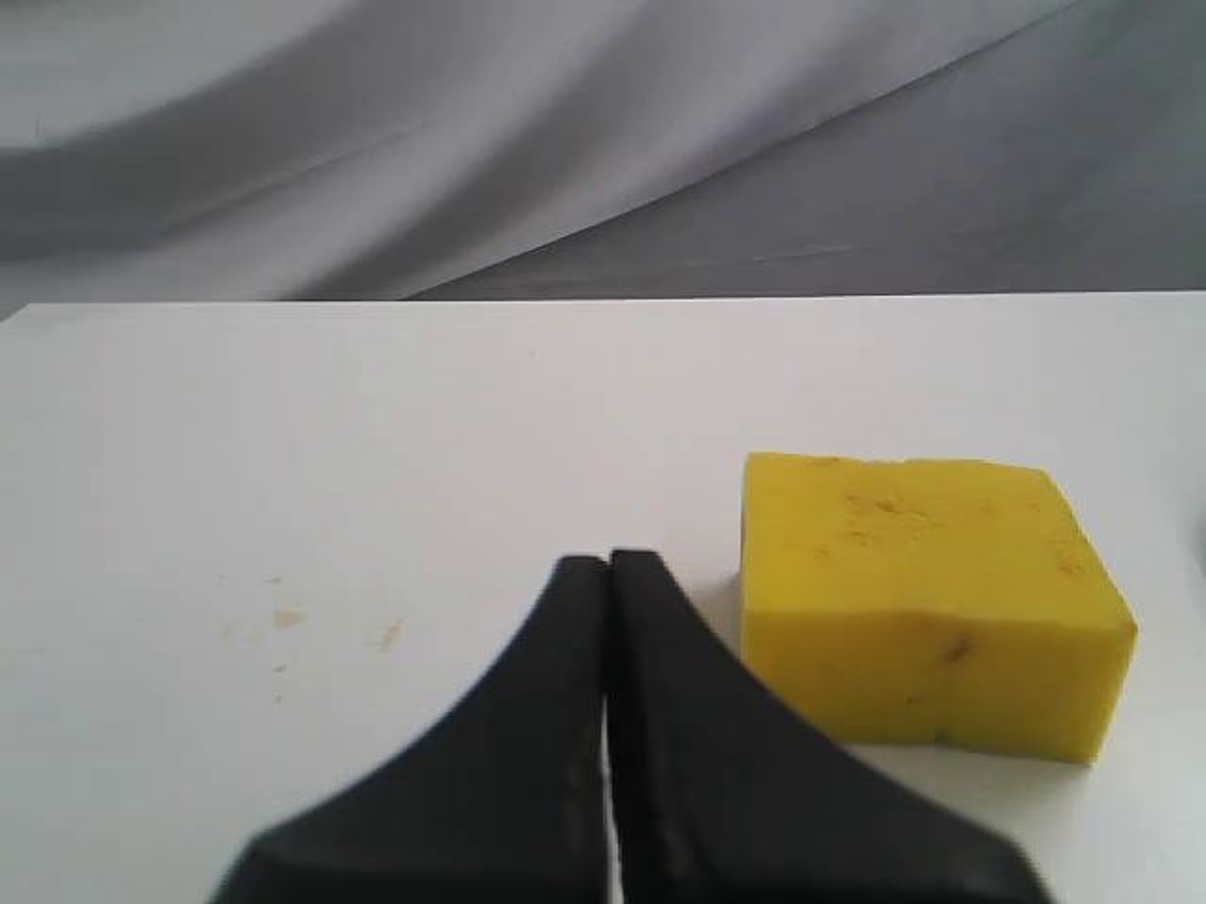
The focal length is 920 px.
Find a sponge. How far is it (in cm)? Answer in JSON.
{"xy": [931, 601], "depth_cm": 30.6}
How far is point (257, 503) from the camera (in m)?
0.48
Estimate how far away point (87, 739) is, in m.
0.35
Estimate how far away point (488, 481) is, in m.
0.49
